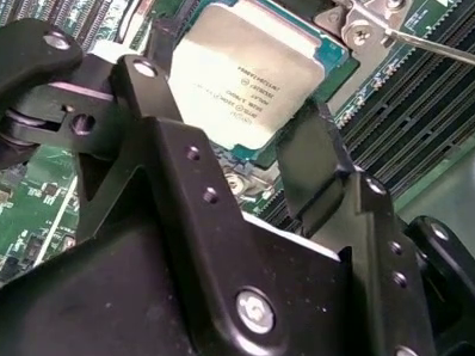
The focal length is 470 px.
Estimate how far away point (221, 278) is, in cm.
6.5
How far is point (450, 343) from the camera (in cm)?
10.0
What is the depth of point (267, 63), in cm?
14.2
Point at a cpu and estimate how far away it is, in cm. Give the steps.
Pixel: (245, 75)
Endpoints: (183, 35), (301, 105)
Apparent size = √((301 - 183)² + (105 - 35)²) = 137 px
Physical size ≈ 4.4 cm
Distance = focal length · physical size / apparent size = 470 · 4.4 / 137 = 15.1 cm
